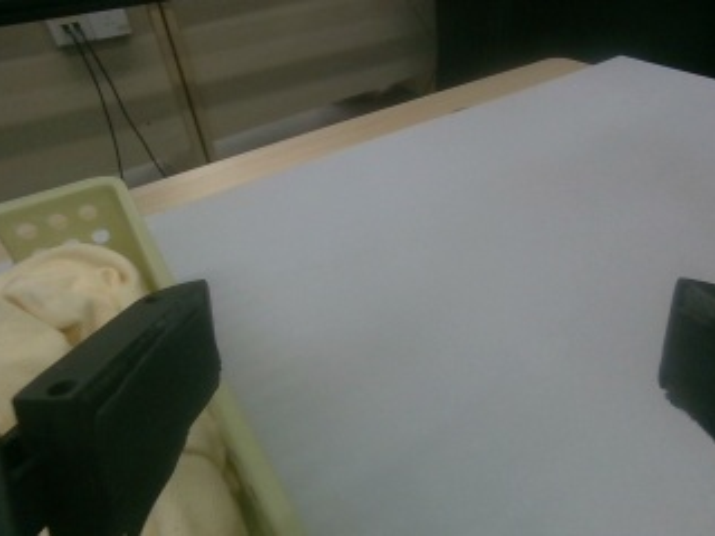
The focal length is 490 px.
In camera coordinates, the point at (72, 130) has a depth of 49 in.
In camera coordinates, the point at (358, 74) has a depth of 64 in.
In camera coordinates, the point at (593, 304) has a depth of 11 in.
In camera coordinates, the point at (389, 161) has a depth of 17 in.
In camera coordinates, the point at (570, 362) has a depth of 10 in.
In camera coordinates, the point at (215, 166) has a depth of 20 in.
